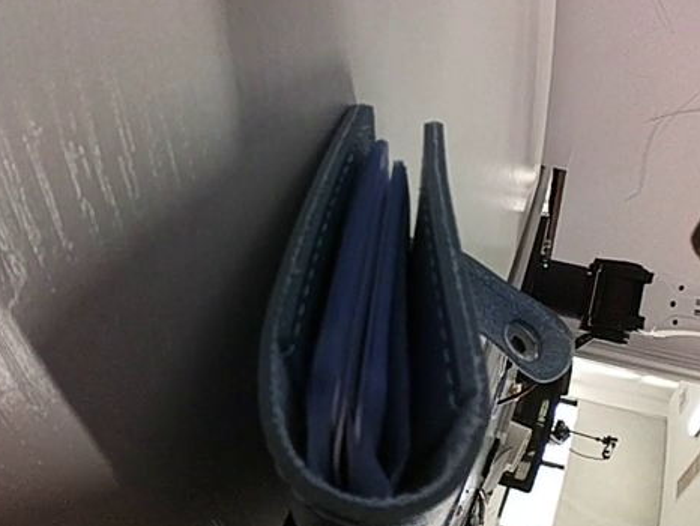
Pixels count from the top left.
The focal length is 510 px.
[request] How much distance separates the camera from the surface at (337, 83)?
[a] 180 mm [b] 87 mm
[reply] [b]
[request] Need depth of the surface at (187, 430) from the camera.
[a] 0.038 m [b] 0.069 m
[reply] [b]
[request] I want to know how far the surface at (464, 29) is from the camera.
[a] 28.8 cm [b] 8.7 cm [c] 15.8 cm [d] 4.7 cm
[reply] [c]
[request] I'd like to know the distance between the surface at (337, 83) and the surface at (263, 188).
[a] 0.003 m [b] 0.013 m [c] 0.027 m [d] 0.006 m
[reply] [c]
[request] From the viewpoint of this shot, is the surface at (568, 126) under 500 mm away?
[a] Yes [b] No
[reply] [b]
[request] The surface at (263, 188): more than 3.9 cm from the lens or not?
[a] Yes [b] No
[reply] [a]
